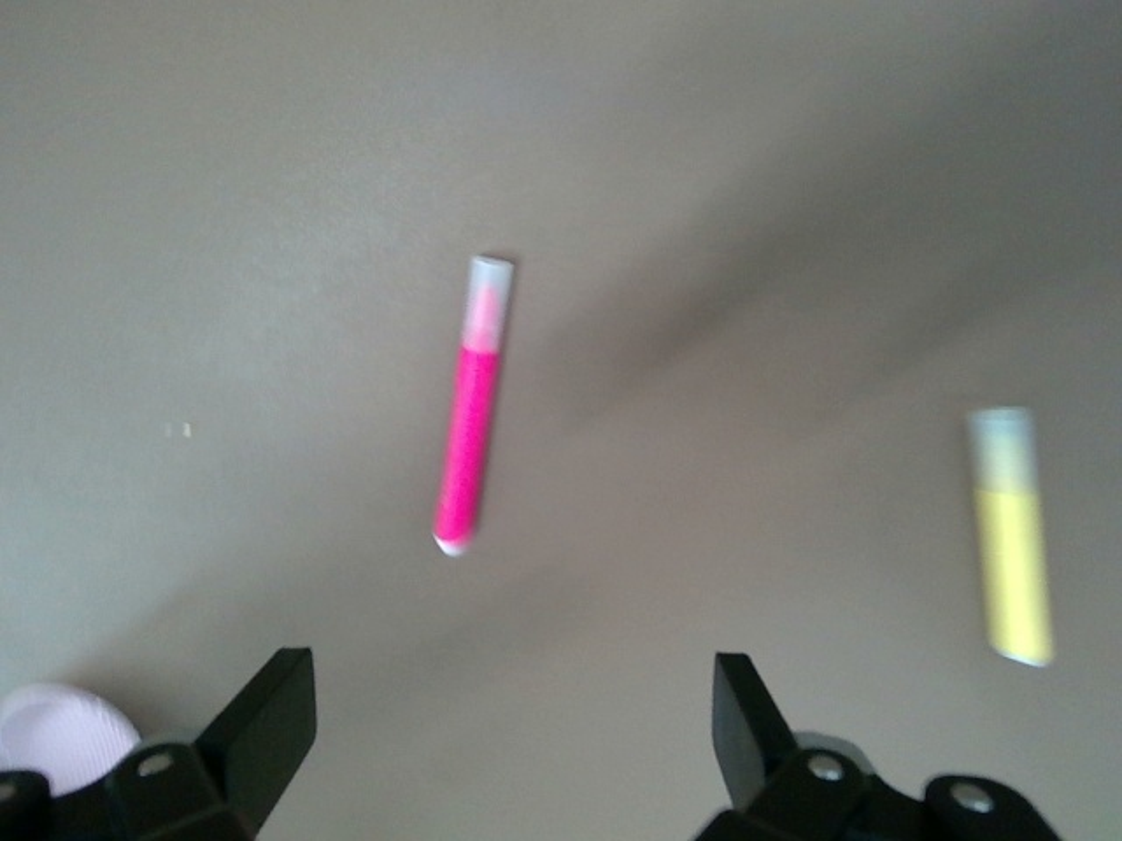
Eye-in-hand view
<question>If you read the photo like a line of English text, does the yellow pen at <1012, 537> come before or after the middle?
a. after
b. before</question>
<answer>a</answer>
<question>To stop the yellow pen at <1012, 537> from being pushed sideways into the magenta pen at <470, 407>, which side of the yellow pen at <1012, 537> should a stopper go on, left or right, as the camera sees it?
a. right
b. left</question>
<answer>b</answer>
